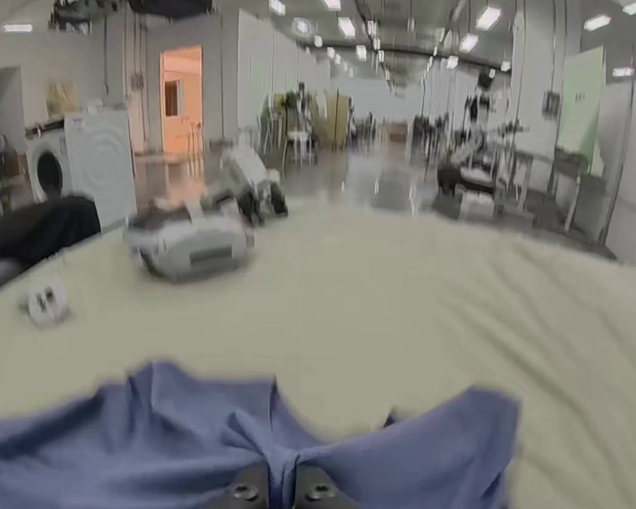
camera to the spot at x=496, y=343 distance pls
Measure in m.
0.423 meters
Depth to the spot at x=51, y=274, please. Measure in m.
0.531 meters
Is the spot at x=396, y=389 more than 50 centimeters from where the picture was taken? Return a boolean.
false
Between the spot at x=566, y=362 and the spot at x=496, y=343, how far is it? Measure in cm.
11.3 centimeters
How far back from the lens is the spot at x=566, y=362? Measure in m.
0.389 meters
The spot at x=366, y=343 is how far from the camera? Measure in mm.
406 millimeters
